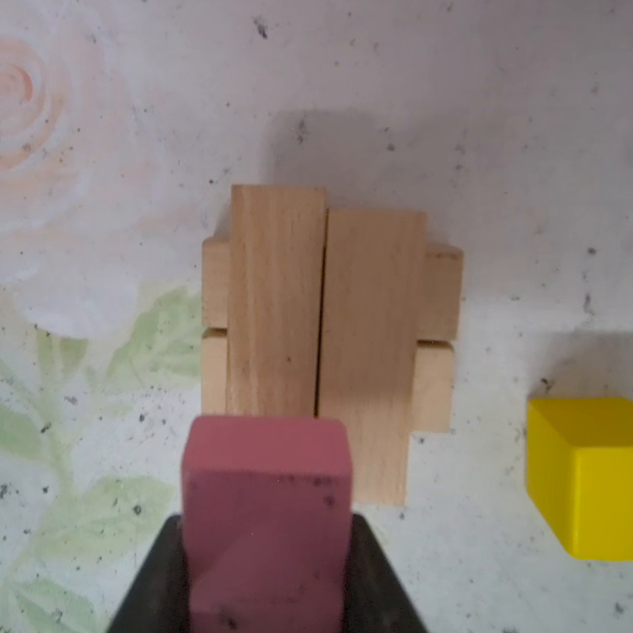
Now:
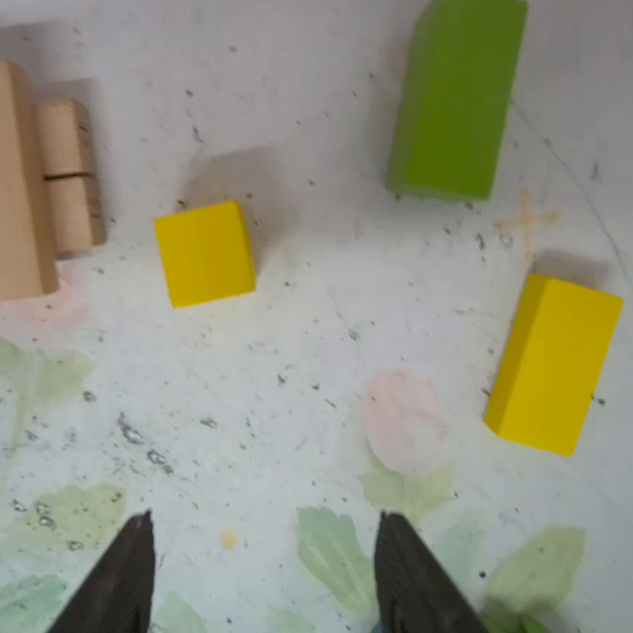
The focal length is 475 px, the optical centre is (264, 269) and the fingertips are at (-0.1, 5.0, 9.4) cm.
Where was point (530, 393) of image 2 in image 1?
out of view
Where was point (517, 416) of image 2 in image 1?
out of view
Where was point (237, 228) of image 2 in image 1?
out of view
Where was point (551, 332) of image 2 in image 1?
out of view
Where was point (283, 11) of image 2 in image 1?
out of view
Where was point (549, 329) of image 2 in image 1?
out of view
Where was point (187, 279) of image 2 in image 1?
[601, 531]
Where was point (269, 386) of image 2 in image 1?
[600, 612]
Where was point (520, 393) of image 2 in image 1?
out of view
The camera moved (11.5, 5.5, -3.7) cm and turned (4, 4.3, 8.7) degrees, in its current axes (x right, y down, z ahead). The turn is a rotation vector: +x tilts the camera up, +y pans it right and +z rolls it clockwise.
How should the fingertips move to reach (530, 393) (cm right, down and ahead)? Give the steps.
Same point in image 1: out of view, so can't triangulate
Estimated depth: about 17.8 cm
Right of the camera: about 10.0 cm
Down from the camera: about 4.3 cm
Offset = (right, down, depth) - fingertips = (10.0, 4.3, 17.8) - (-0.1, 5.0, 9.4) = (10.1, -0.7, 8.4) cm
Would closing now pinch that exact spot? no
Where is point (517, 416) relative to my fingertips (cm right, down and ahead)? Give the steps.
Same point in image 1: out of view, so can't triangulate
Estimated depth: about 18.0 cm
Right of the camera: about 9.6 cm
Down from the camera: about 5.2 cm
Offset = (right, down, depth) - fingertips = (9.6, 5.2, 18.0) - (-0.1, 5.0, 9.4) = (9.7, 0.2, 8.6) cm
Would closing now pinch that exact spot? no
